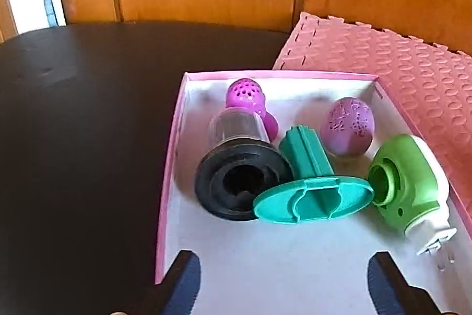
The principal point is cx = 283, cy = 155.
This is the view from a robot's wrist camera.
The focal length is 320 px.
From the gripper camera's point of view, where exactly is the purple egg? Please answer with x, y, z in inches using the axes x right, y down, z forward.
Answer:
(2.0, -1.3, 9.5)
